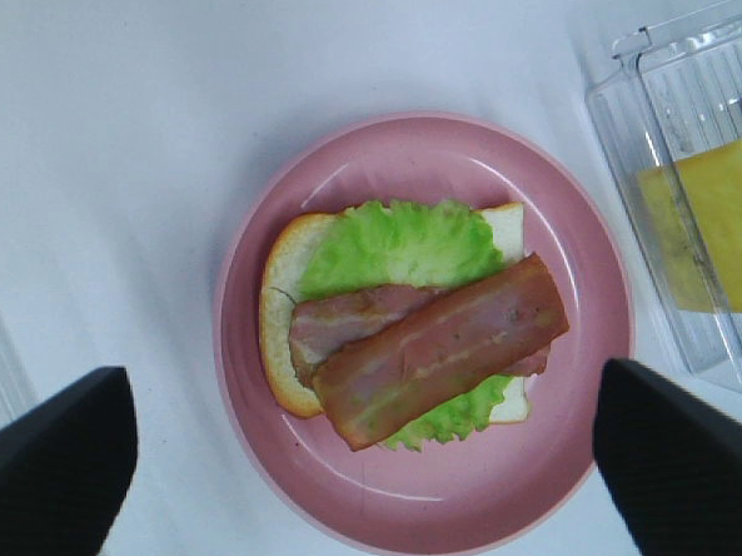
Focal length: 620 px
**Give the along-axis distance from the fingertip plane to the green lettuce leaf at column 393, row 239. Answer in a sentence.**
The gripper's remaining advance to be level with the green lettuce leaf at column 393, row 239 is 17.0 cm.

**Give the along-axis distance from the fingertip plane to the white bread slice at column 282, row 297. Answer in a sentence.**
The gripper's remaining advance to be level with the white bread slice at column 282, row 297 is 15.2 cm.

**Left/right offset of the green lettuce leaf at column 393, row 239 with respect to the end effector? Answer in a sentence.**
The left/right displacement of the green lettuce leaf at column 393, row 239 relative to the tool tip is 1.6 cm to the right.

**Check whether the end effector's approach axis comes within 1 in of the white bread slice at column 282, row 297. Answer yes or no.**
no

